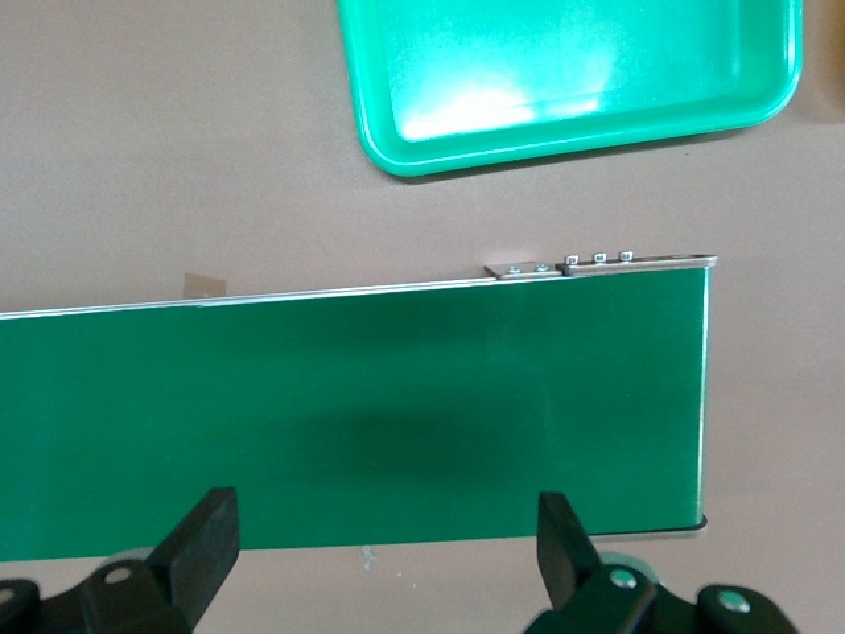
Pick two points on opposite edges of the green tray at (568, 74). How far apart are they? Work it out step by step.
True span ≈ 25.4 cm
Opposite edges: (350, 89), (796, 89)
Span in pixels = 796 - 350 = 446 px
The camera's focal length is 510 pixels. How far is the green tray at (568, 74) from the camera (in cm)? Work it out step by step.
Depth = focal length × true span / span in pixels = 510 × 25.4 / 446 = 29.0 cm
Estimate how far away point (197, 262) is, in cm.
34.2
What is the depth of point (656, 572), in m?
0.375
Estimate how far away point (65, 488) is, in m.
0.297
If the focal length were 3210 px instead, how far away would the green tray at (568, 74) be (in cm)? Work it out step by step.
Depth = focal length × true span / span in pixels = 3210 × 25.4 / 446 = 182.8 cm
